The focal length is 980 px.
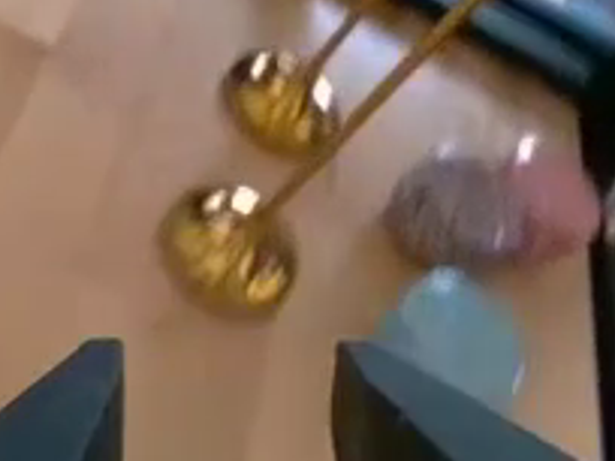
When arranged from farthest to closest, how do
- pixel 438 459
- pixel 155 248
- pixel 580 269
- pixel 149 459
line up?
pixel 580 269 > pixel 155 248 > pixel 149 459 > pixel 438 459

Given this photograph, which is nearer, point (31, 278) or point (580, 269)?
point (31, 278)

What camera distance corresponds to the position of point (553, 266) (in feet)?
1.904

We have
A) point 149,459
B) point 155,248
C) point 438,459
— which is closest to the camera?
point 438,459

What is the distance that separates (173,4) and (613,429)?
318 millimetres

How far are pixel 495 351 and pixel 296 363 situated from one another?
87 millimetres

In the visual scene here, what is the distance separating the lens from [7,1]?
1.504 feet

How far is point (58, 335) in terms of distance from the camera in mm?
376

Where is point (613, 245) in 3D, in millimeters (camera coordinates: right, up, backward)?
(177, -9, -621)

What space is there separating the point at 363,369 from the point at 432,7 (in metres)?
0.577

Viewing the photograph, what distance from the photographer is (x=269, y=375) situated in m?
0.425

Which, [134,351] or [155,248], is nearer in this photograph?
[134,351]

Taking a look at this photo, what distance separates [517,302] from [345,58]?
168 mm

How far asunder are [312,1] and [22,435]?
0.544 meters

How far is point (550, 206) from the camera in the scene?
537 mm

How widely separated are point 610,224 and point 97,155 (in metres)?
0.334

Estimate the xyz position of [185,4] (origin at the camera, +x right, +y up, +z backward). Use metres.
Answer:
(-0.068, 0.124, -0.531)

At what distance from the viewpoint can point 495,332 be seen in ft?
1.492

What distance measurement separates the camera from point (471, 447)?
0.081m

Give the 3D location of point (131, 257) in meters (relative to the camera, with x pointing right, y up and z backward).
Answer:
(-0.077, -0.012, -0.416)

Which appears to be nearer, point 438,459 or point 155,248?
point 438,459

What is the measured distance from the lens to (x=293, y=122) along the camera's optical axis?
51.0 centimetres

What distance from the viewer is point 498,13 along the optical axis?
26.66 inches
